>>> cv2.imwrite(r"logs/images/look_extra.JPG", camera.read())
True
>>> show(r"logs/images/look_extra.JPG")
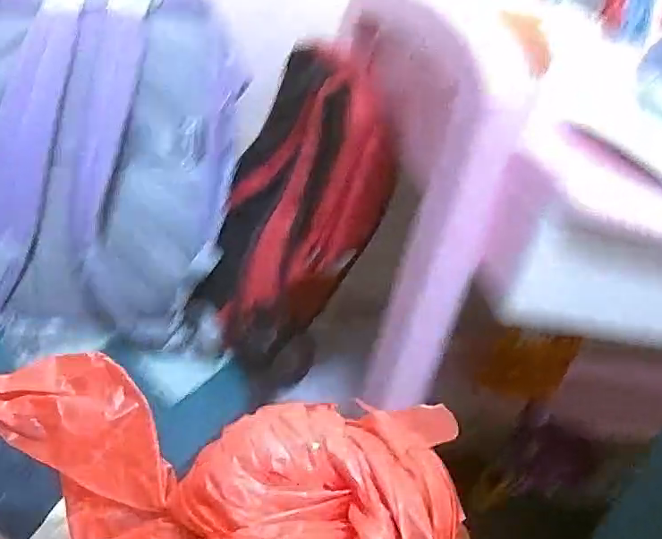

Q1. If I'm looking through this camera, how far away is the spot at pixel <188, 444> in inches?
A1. Roughly 24.6 inches from the viewpoint.

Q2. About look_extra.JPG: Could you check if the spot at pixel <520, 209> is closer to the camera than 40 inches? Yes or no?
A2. Yes

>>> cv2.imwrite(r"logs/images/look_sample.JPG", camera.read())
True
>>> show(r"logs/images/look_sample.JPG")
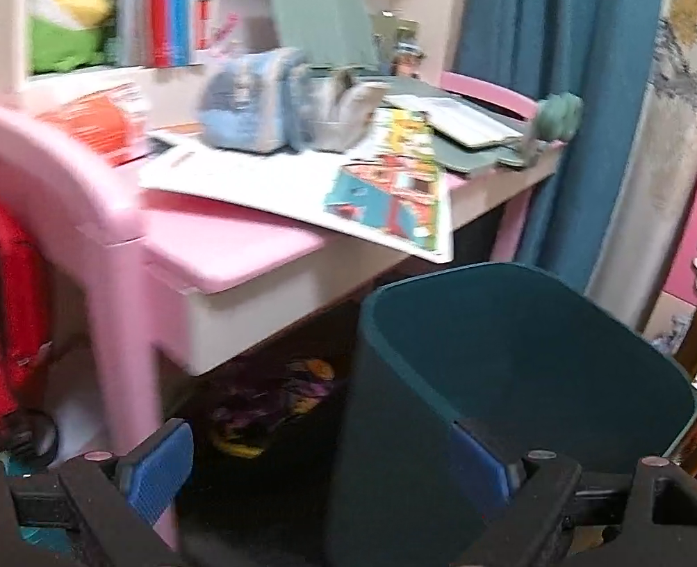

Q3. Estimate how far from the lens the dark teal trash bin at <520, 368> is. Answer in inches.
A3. I'd estimate 19.6 inches.

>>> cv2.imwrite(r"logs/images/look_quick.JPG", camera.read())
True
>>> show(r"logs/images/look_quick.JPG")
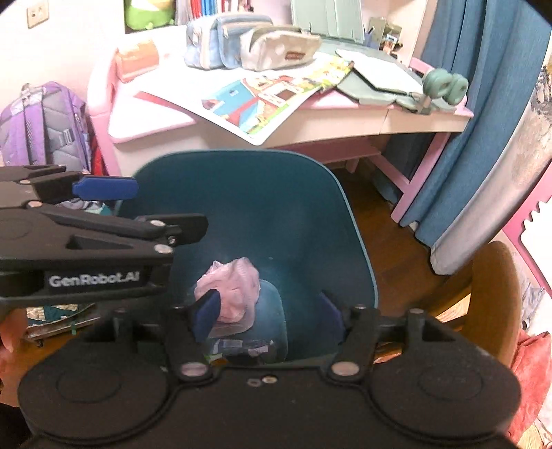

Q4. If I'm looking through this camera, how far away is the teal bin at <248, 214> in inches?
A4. Maybe 14.2 inches.

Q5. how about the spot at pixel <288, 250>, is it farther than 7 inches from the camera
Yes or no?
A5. Yes

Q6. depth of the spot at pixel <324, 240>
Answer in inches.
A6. 12.0 inches or so.

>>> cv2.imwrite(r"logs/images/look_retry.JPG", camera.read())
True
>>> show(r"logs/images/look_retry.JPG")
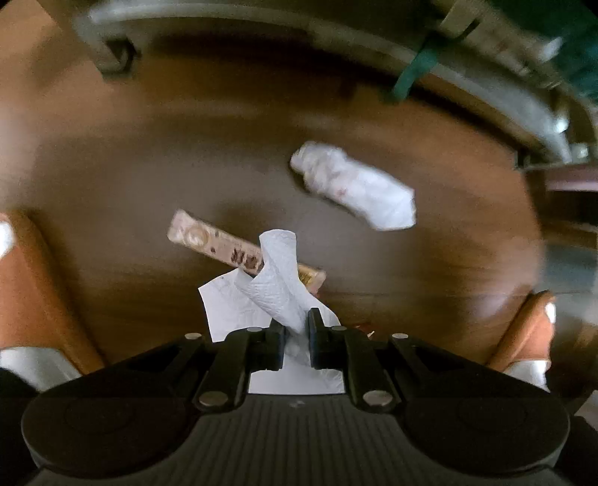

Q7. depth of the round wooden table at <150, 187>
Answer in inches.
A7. Looks like 9.3 inches.

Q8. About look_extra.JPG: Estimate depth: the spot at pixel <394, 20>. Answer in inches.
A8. 24.5 inches or so.

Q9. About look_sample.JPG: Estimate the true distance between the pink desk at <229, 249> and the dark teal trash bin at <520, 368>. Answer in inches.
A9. Close to 11.9 inches.

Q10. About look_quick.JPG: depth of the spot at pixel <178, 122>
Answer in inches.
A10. The camera is 12.9 inches from the spot at pixel <178, 122>.

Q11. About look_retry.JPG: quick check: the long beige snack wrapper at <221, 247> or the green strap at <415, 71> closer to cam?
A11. That would be the green strap.

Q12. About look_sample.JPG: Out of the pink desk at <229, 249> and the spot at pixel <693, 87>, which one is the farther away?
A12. The spot at pixel <693, 87> is the farther one.

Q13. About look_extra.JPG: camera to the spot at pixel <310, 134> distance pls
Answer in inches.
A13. Maybe 27.9 inches.

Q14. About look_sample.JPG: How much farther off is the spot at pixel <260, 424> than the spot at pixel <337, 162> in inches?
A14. Something like 10.5 inches.

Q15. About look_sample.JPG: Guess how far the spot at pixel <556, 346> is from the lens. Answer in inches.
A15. Its depth is about 18.3 inches.

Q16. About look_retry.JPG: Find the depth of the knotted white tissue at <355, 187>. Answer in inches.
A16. Around 9.7 inches.

